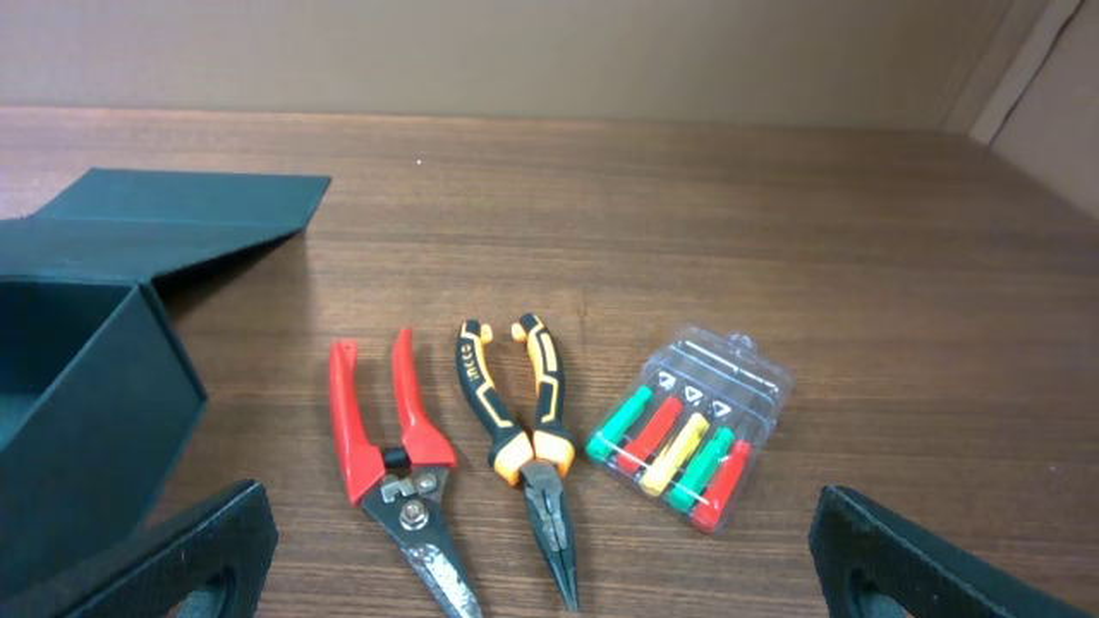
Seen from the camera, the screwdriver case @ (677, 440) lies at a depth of 0.278 m.
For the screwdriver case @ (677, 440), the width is 0.072 m.
